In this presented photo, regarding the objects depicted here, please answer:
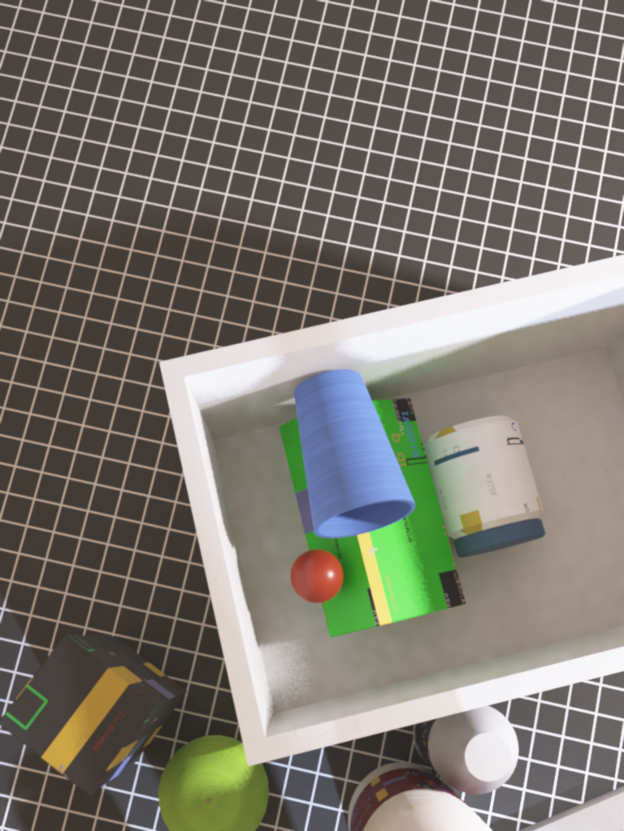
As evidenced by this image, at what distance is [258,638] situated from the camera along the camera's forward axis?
0.853m

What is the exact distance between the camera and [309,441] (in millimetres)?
730

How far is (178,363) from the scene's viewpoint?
678 millimetres

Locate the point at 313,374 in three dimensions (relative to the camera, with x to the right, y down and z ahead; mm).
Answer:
(1, -30, 752)

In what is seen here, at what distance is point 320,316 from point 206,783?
399mm

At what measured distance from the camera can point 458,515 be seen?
0.812m

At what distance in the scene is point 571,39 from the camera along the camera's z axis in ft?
3.201

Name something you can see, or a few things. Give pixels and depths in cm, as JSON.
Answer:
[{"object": "jar", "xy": [484, 485], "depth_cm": 80.3}, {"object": "cup", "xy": [348, 458], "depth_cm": 70.9}]

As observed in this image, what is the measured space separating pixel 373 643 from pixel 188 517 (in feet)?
0.612

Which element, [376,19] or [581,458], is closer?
[581,458]

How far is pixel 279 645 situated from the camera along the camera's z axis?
85.2 centimetres

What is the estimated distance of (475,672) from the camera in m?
0.739

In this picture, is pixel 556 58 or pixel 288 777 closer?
pixel 288 777

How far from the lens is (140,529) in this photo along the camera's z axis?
874 mm

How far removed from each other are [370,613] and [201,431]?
0.598 feet

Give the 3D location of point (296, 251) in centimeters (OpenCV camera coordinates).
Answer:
(-1.3, -14.7, 92.8)

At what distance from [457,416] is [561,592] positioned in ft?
0.561

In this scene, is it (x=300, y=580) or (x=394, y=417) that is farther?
(x=394, y=417)
